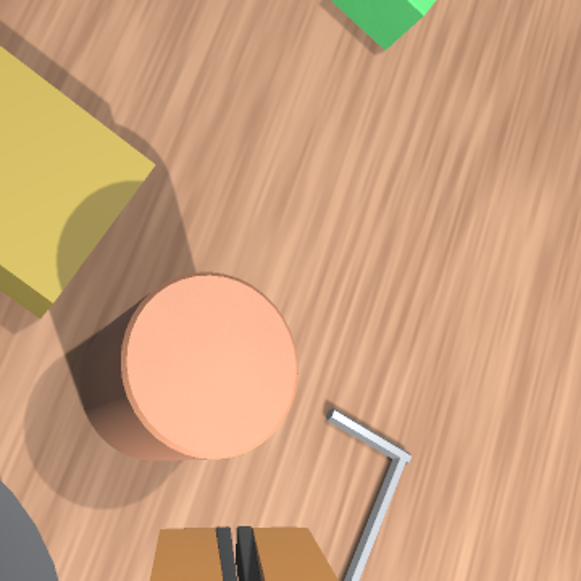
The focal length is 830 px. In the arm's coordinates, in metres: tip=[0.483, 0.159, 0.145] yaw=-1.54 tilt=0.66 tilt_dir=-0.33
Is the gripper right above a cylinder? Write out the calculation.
Cylinder: at (191, 372)
Spot straight below the gripper: (60, 500)
Error right in the image ≈ 0.022 m
Error up in the image ≈ 0.032 m
Image right, in the arm's axes = (cos(yaw), sin(yaw)) = (cos(-1.54), sin(-1.54)) = (0.031, -1.000)
Image up, in the arm's axes = (-sin(yaw), cos(yaw)) = (1.000, 0.031)
Move = error right · image right + error up · image up = 0.022 · (0.031, -1.000) + 0.032 · (1.000, 0.031) = (0.033, -0.021) m
Goal = tip + move = (0.483, 0.159) + (0.033, -0.021) = (0.516, 0.138) m
Distance to move = √(0.033² + (-0.021)²) = 0.039 m
Lined up (within 0.02 m)? 0.039 ≥ 0.02, so no
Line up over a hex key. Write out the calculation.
Hex key: at (384, 493)
Spot straight below the gripper: (60, 500)
Error right in the image ≈ 0.103 m
Error up in the image ≈ 0.001 m
Image right, in the arm's axes = (cos(yaw), sin(yaw)) = (cos(-1.54), sin(-1.54)) = (0.031, -1.000)
Image up, in the arm's axes = (-sin(yaw), cos(yaw)) = (1.000, 0.031)
Move = error right · image right + error up · image up = 0.103 · (0.031, -1.000) + 0.001 · (1.000, 0.031) = (0.004, -0.103) m
Goal = tip + move = (0.483, 0.159) + (0.004, -0.103) = (0.487, 0.056) m
Distance to move = √(0.004² + (-0.103)²) = 0.103 m
Lined up to begin with (within 0.02 m)? 0.103 ≥ 0.02, so no
